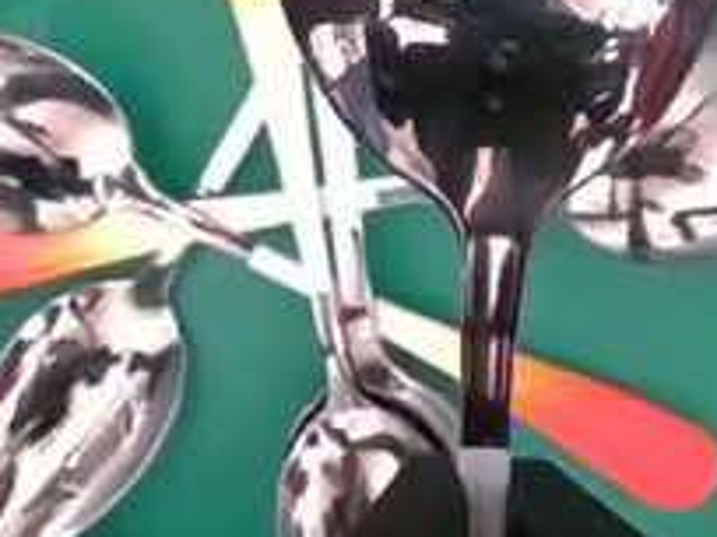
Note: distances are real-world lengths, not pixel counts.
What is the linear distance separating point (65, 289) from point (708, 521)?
0.404 ft

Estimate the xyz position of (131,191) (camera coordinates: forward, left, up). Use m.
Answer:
(0.183, 0.036, 0.012)

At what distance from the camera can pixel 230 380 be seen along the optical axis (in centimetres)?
20.3

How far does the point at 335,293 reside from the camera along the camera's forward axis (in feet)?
0.64

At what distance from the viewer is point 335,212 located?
192 millimetres

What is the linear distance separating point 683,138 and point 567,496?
4.16 inches

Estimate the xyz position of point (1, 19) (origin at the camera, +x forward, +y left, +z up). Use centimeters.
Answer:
(19.6, 6.1, 4.2)

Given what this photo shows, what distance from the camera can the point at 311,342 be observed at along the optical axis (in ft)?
0.66

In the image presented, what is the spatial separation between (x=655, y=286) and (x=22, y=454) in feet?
0.38

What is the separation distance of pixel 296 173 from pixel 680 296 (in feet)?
0.23

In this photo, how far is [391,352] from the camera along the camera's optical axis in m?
0.20

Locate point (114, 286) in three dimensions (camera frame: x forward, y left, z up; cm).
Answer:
(19.8, 4.2, -0.3)

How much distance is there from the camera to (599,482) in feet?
0.67

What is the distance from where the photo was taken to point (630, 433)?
20.1 centimetres

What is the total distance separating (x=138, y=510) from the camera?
212 millimetres

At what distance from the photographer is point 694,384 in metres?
0.20
